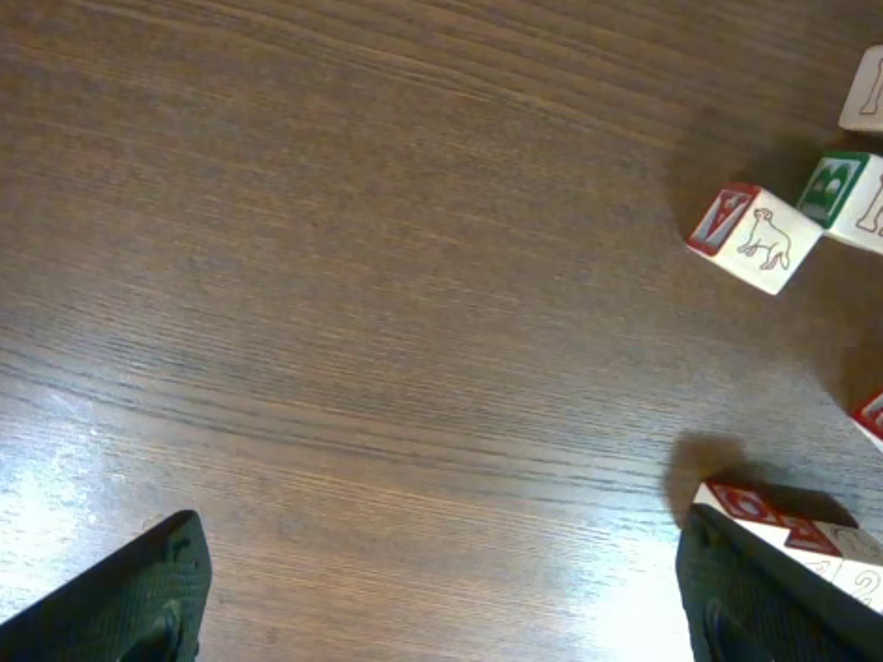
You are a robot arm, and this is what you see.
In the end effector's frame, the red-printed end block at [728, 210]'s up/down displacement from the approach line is 1 centimetre up.
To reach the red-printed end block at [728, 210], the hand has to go right.
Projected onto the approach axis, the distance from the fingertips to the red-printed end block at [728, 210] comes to 16 centimetres.
